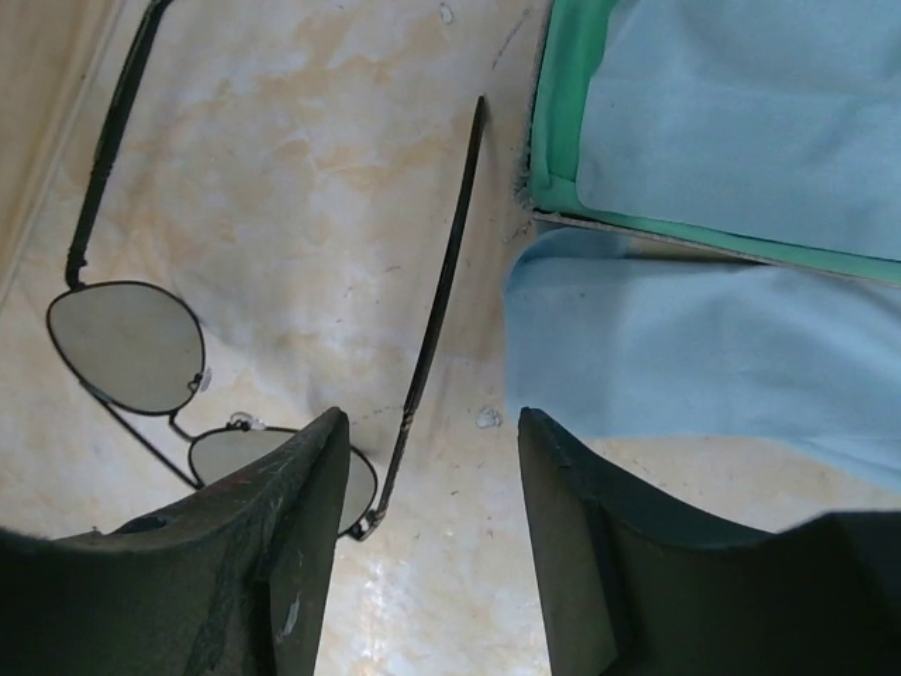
Operator: Checking: how far is the light-blue cloth at (627, 348) from my camera right now?
Robot: About 0.159 meters.
Operator: How far left/right must the TCP travel to sit in line with the light-blue cloth at (627, 348)?
Robot: Right by 0.055 meters.
